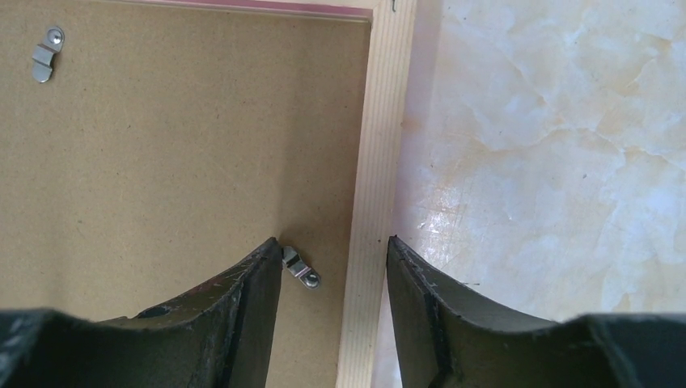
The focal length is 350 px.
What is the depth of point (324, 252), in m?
0.158
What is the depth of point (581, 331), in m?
0.035
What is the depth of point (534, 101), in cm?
14.5
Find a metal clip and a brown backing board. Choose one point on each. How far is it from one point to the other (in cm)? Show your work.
Metal clip: pixel (48, 48), depth ~ 14.9 cm
Brown backing board: pixel (179, 145), depth ~ 15.3 cm
Gap across the image ~ 6.9 cm
Depth gap = 15.3 - 14.9 = 0.4 cm
Total distance = sqrt(gap across the image**2 + depth gap**2) = sqrt(6.9**2 + 0.4**2) = 6.9 cm
